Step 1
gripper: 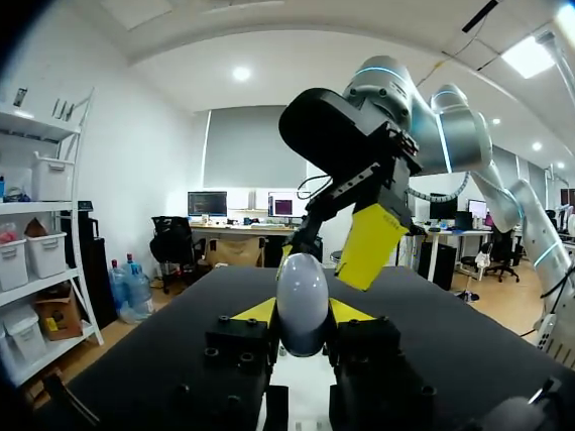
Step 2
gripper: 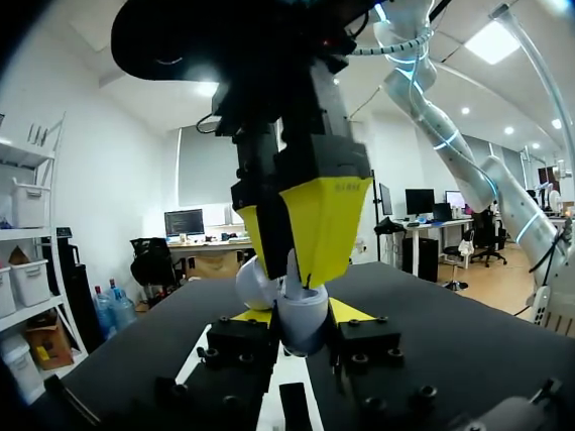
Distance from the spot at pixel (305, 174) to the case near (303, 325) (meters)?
Straight line: 0.06 m.
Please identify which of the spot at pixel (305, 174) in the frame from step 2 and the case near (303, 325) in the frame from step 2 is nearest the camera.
the spot at pixel (305, 174) in the frame from step 2
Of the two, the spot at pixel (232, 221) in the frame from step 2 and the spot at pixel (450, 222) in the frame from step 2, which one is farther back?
It would be the spot at pixel (232, 221) in the frame from step 2.
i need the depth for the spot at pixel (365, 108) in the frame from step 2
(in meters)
Looks like 2.68 m.
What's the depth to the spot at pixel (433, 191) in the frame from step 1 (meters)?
2.66 m.
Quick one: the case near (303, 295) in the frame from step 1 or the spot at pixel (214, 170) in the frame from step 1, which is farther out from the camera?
The spot at pixel (214, 170) in the frame from step 1 is further away.
